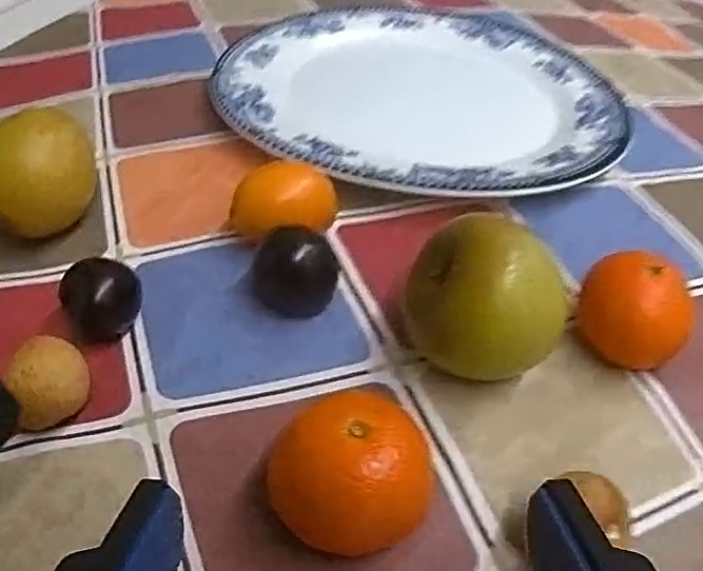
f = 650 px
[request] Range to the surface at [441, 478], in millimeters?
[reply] ~174mm
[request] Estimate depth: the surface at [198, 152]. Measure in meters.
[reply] ~0.289m
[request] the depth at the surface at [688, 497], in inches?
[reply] ~6.7in
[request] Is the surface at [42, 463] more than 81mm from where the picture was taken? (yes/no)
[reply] yes
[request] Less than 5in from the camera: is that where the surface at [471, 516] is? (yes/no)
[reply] no
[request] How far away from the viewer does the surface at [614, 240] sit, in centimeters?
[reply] ~25.9cm
